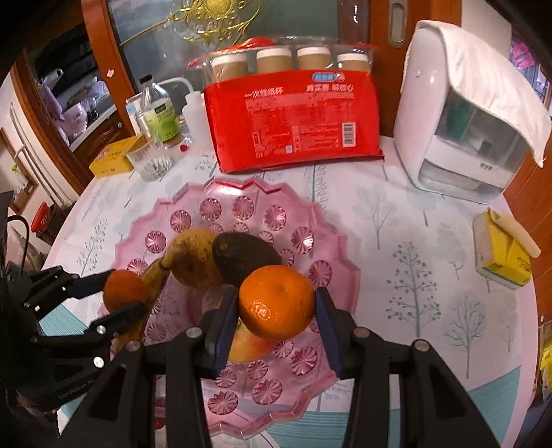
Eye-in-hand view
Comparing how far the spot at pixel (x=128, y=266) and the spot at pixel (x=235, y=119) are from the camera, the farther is the spot at pixel (x=235, y=119).
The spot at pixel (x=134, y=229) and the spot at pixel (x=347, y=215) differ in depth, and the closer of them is the spot at pixel (x=134, y=229).
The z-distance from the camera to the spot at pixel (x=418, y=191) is 30.1 centimetres.
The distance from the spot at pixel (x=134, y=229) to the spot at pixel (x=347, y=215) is 28.8 centimetres.
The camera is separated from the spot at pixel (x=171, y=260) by 18.4 centimetres.
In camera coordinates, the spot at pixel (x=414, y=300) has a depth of 21.2 centimetres.
